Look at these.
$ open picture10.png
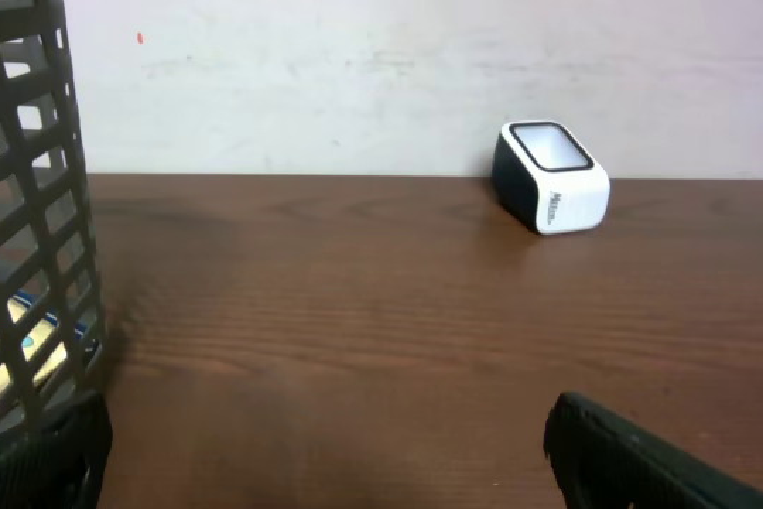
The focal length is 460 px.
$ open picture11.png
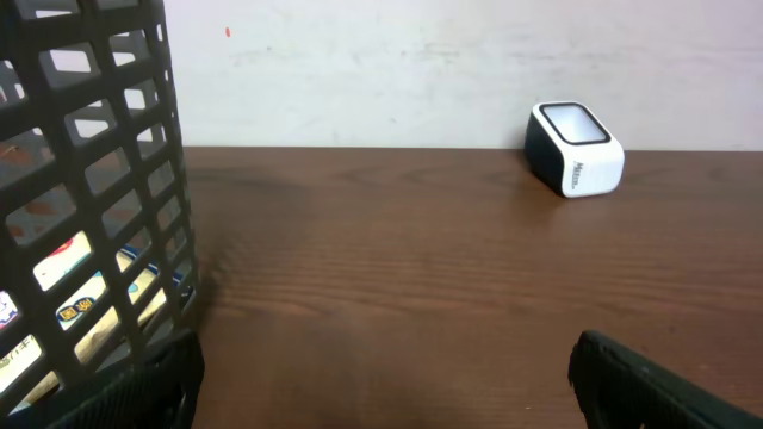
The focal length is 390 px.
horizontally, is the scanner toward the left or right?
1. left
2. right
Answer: 2
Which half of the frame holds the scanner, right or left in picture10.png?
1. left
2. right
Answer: 2
